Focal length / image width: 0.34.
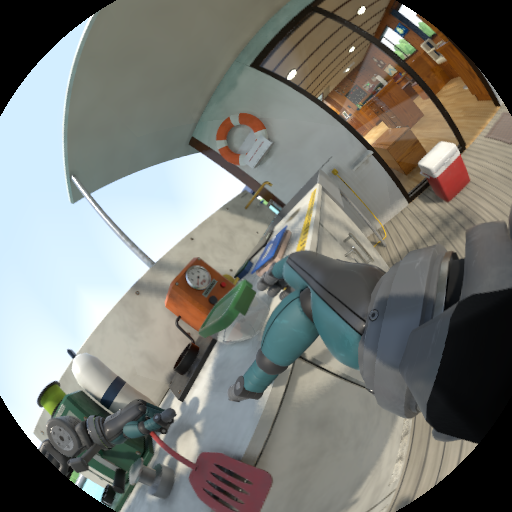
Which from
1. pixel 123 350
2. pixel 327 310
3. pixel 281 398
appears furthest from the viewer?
pixel 123 350

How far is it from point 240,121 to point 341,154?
960 mm

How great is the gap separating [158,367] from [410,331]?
2.372ft

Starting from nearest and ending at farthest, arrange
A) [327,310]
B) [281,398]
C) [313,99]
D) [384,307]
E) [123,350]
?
[384,307], [327,310], [281,398], [123,350], [313,99]

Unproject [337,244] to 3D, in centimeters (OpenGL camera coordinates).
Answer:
(25.2, 3.6, -50.3)

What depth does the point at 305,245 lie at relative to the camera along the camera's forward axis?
36.9cm

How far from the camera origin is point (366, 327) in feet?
0.16

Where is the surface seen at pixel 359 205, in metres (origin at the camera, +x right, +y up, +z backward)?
(1.004, 0.490, -1.453)

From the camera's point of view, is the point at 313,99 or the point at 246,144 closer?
the point at 313,99

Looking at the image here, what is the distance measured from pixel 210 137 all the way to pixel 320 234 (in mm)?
1741

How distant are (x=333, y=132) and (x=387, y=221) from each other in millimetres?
1011

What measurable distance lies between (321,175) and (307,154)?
0.56 metres

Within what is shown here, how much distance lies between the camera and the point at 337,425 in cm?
16.7

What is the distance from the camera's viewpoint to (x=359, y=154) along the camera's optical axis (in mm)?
1175

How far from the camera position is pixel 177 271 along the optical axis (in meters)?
0.75

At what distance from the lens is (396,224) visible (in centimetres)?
126.5

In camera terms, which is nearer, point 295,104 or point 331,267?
point 331,267

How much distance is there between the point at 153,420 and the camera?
0.14 meters

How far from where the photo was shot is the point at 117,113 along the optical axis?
61.4 cm

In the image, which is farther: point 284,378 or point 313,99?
point 313,99

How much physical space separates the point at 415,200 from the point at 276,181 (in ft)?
4.71

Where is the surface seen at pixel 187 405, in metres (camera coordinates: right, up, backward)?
(-0.146, -0.318, -0.258)

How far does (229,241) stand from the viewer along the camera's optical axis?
1033 mm
